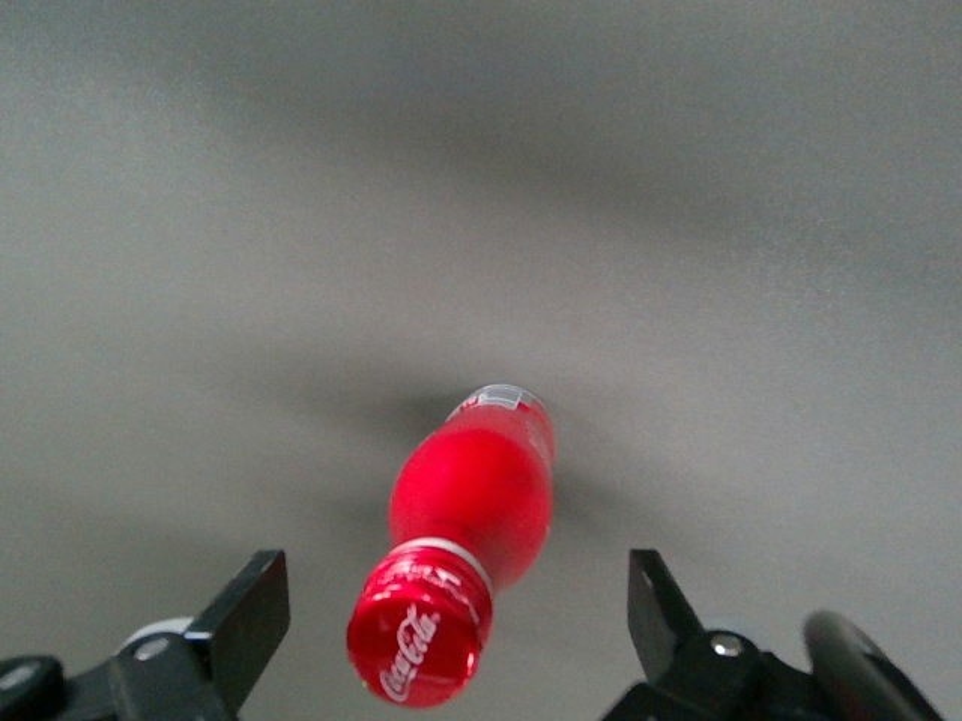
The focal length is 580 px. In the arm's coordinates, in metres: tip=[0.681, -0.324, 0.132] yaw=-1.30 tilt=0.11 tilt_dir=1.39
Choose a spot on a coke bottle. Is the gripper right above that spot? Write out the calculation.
Coke bottle: at (468, 541)
Where the gripper would land: (451, 560)
Offset right in the image ~ 0.008 m
Offset up in the image ~ 0.012 m
Image right, in the arm's axes = (cos(yaw), sin(yaw)) = (cos(-1.30), sin(-1.30)) = (0.267, -0.964)
Image up, in the arm's axes = (-sin(yaw), cos(yaw)) = (0.964, 0.267)
Move = offset right * image right + offset up * image up = 0.008 * (0.267, -0.964) + 0.012 * (0.964, 0.267) = (0.014, -0.005) m
Target = tip + move = (0.681, -0.324) + (0.014, -0.005) = (0.695, -0.329) m
Length of the move = sqrt(0.014**2 + (-0.005)**2) = 0.015 m
Lined up (within 0.02 m)? 0.015 < 0.02, so yes
